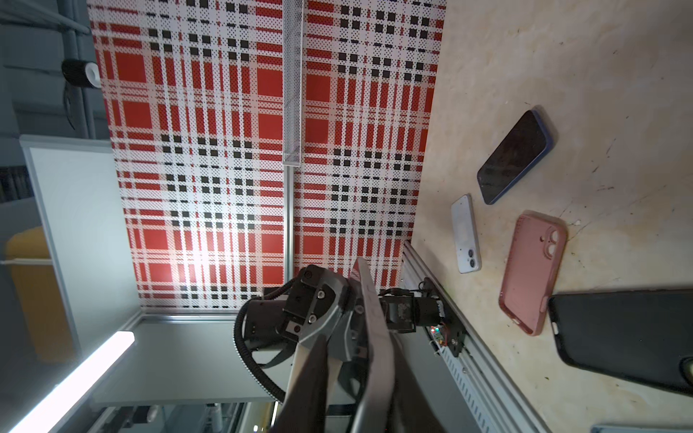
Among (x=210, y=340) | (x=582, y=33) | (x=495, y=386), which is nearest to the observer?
(x=582, y=33)

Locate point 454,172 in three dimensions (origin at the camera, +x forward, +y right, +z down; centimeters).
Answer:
(56.8, 24.1, -8.5)

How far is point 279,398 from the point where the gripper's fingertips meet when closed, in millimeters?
208

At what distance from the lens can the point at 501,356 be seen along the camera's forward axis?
395mm

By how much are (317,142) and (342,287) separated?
0.648 meters

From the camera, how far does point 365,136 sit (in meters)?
0.778

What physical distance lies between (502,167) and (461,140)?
0.536 ft

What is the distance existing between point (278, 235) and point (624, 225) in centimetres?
79.2

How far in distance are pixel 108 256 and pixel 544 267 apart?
1.203 meters

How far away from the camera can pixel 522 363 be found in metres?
0.355

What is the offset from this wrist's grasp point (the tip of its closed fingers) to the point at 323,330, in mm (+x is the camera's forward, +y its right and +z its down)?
(92, -20, 35)

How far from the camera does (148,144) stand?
726 millimetres

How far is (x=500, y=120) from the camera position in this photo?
422mm

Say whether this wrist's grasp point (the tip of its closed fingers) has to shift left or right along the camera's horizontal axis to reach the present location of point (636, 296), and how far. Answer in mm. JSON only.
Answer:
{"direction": "right", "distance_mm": 267}

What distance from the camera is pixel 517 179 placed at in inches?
14.73

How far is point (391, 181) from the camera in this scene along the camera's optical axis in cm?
82.3

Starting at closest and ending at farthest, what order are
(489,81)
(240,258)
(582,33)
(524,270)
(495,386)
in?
1. (582,33)
2. (524,270)
3. (495,386)
4. (489,81)
5. (240,258)

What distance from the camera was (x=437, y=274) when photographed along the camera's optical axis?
2.048ft

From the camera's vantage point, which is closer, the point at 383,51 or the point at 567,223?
the point at 567,223

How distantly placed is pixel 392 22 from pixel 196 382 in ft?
4.593

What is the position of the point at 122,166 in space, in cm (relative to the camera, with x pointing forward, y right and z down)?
(73.4, -69.3, -12.9)

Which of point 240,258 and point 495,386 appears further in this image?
point 240,258

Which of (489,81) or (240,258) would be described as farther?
(240,258)

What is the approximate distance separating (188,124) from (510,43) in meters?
0.815

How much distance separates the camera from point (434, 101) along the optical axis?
69.2cm

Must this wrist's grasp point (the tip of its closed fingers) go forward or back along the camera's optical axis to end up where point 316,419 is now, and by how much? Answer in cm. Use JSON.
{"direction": "back", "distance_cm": 3.0}

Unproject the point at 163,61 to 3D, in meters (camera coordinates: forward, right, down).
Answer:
(0.674, -0.523, -0.391)
